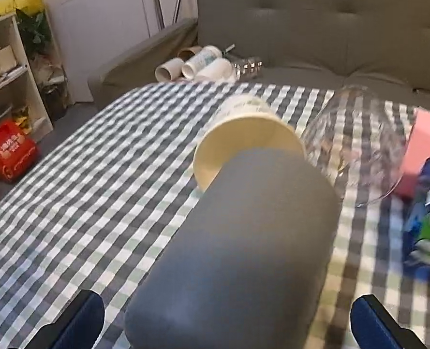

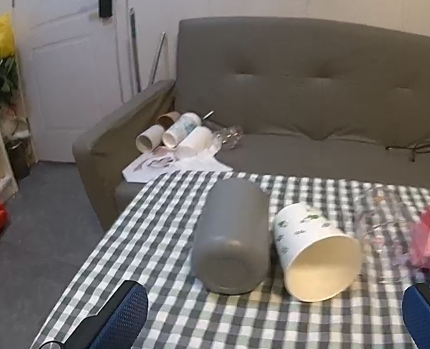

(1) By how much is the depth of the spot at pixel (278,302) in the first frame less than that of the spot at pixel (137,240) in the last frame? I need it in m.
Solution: 0.260m
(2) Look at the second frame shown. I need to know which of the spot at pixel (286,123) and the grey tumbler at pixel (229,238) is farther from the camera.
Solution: the spot at pixel (286,123)
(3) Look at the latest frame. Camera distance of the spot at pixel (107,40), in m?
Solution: 1.360m
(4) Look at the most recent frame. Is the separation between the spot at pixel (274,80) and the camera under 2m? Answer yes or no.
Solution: yes
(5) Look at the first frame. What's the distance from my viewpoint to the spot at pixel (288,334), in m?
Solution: 0.088m
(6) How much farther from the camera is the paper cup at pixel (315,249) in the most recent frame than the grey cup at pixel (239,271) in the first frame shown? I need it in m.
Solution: 0.152m
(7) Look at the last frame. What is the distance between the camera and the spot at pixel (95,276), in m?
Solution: 0.301m
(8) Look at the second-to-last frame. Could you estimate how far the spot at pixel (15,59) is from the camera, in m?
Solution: 1.399m
